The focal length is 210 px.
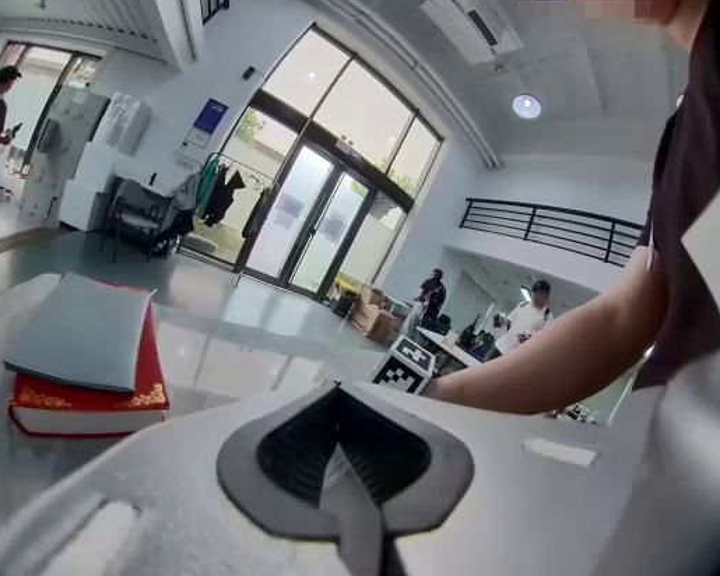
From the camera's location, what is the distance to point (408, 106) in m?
3.37

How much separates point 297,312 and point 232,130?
9.021 ft

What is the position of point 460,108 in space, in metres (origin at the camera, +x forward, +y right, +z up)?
(3.149, 2.036, 3.379)

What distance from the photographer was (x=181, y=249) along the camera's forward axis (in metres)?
2.35

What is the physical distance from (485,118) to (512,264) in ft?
9.88

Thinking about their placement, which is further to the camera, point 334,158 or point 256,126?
point 334,158

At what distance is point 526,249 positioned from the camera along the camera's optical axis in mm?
3432

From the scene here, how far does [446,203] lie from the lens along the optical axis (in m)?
4.27

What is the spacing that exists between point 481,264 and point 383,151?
379.0 cm

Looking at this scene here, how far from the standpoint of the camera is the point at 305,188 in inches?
118.89

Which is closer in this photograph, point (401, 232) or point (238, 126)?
point (238, 126)

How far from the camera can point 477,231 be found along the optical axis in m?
4.22

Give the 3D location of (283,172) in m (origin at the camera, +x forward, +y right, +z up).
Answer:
(2.737, -1.104, 1.715)

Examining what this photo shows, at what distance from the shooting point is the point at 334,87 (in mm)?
2624

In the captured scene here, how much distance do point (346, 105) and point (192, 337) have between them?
4018mm

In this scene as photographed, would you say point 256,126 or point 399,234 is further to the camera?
point 399,234

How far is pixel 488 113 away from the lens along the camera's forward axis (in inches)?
126.09

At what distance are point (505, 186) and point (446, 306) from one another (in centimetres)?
314.9

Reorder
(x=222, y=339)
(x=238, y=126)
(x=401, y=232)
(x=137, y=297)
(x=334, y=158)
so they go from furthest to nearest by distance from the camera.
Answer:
(x=401, y=232) → (x=334, y=158) → (x=238, y=126) → (x=222, y=339) → (x=137, y=297)

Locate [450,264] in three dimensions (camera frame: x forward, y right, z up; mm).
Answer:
(4941, 2184, 539)

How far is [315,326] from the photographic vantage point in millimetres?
2733

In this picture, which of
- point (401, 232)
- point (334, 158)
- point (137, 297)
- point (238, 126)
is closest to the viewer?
point (137, 297)

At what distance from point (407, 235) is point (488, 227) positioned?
182.9 centimetres
